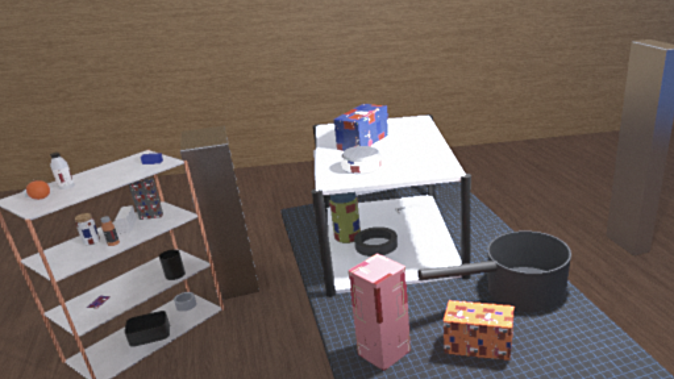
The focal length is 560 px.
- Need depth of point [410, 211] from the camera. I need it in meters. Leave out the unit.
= 1.51
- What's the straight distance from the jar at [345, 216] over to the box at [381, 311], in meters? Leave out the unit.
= 0.45
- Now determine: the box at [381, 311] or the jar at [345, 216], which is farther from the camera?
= jar
